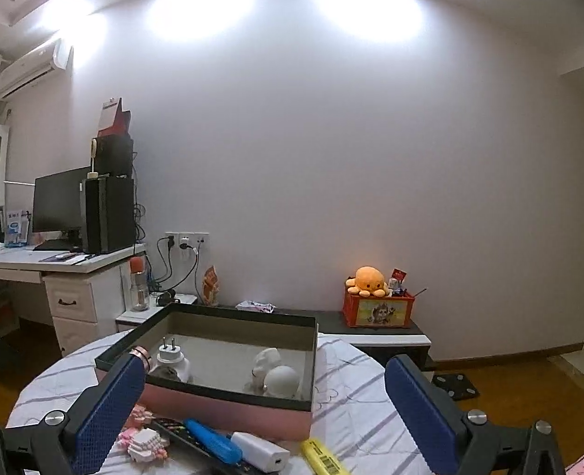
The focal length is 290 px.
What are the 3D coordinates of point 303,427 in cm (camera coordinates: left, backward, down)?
(-1.7, -25.4, 19.7)

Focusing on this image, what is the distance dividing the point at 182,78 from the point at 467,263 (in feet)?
6.327

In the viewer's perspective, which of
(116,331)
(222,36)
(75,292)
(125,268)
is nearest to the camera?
(75,292)

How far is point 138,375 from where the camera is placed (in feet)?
0.288

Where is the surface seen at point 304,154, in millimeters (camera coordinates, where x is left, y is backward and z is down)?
(-70, -1414, -422)

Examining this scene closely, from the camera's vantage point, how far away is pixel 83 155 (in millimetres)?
1395

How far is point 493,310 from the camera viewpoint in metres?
1.513

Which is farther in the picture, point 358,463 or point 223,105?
point 223,105

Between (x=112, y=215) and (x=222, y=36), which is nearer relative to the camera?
(x=112, y=215)

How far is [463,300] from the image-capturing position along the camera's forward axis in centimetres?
150.5

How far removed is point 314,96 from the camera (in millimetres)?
1378

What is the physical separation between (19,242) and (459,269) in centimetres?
295.0

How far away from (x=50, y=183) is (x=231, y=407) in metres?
1.790

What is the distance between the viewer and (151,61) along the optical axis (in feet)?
4.388

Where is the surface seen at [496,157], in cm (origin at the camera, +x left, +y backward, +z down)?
(-128.1, -140.7, -54.4)

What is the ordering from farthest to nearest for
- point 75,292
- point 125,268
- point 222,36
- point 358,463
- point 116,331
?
point 222,36 > point 125,268 > point 116,331 > point 75,292 > point 358,463

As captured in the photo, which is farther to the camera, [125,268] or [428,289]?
[428,289]

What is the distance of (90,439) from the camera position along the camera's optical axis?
0.049m

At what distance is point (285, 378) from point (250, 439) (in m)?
0.109

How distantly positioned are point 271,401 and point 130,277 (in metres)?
1.191

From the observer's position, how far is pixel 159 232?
4.774 feet

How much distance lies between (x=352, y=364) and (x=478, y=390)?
60.12 inches

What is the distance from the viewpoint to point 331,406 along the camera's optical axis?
320 millimetres
